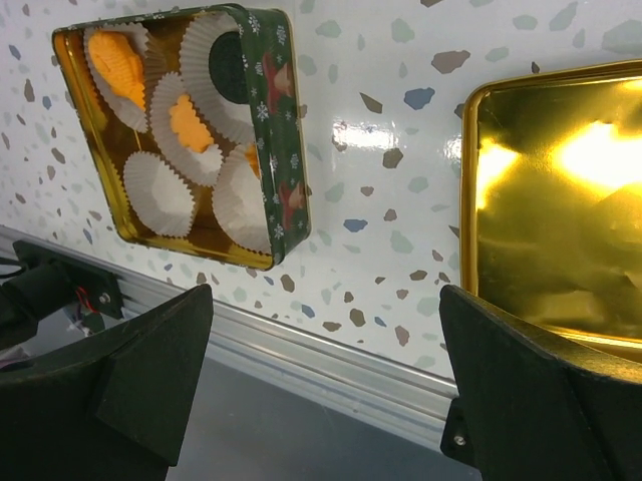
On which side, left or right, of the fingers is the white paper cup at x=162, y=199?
Left.
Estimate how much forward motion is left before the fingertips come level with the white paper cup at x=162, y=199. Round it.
0.17 m.
